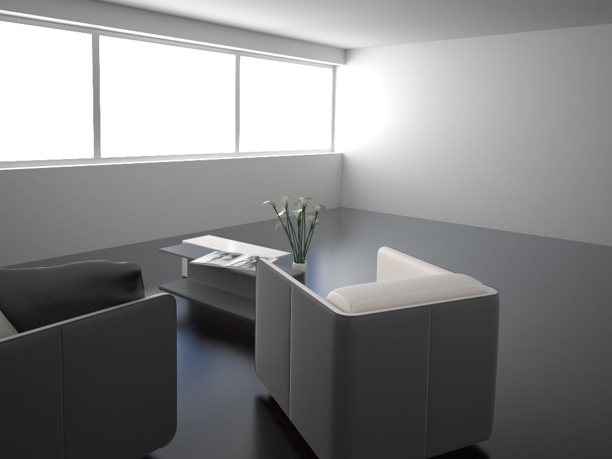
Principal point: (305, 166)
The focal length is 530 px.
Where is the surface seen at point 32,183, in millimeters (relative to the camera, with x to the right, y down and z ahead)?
(-2527, 161, 4864)

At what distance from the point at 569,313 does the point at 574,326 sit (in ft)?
0.88

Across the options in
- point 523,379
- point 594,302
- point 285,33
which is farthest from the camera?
point 285,33

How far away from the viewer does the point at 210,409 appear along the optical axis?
95.8 inches

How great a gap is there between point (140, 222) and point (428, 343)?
4394 mm

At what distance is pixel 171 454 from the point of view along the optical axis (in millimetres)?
2100

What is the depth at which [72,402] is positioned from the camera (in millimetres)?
1754

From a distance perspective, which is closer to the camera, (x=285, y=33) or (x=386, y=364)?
(x=386, y=364)

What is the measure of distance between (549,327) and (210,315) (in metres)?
2.28

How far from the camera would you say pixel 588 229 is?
6130 millimetres

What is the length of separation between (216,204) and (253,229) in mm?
565

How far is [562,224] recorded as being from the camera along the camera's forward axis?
631 centimetres

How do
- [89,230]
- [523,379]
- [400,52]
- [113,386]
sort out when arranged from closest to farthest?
1. [113,386]
2. [523,379]
3. [89,230]
4. [400,52]

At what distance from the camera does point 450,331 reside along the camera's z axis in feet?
6.61

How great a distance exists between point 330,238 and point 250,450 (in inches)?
160

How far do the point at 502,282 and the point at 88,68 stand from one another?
14.9 feet

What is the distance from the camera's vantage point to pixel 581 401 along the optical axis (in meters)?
2.57

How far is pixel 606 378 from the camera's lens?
2.81 metres

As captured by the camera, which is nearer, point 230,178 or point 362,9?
point 362,9

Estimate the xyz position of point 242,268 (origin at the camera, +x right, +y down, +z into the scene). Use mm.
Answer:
(-434, 704, 3620)

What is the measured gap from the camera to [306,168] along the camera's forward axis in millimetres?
7770

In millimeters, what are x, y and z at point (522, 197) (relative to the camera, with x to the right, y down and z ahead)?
(2714, 392, 6610)

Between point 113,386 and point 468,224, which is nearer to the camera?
point 113,386
